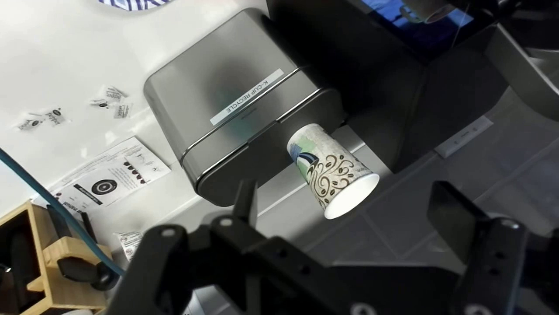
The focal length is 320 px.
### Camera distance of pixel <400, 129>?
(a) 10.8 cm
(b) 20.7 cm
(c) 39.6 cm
c

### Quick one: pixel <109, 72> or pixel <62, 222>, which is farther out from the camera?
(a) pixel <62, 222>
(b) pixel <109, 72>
a

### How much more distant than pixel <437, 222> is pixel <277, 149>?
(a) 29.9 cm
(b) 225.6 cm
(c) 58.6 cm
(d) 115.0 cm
a

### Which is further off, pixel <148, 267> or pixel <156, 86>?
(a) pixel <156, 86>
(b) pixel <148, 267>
a

